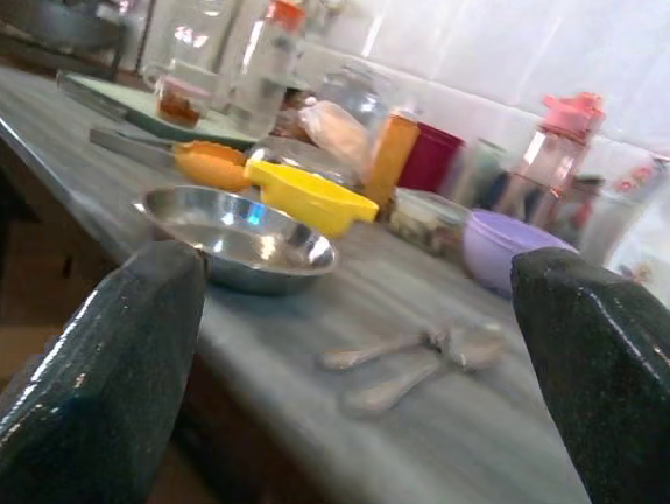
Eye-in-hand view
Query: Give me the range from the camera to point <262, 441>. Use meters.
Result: 0.243 m
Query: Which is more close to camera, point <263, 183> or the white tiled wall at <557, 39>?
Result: Point <263, 183>
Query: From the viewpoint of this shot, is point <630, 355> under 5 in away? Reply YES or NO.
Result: YES
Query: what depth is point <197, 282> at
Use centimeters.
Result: 9.3 cm
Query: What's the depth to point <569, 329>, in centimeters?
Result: 7.8 cm
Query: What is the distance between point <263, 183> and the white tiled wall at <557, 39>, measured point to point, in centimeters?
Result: 66.5 cm
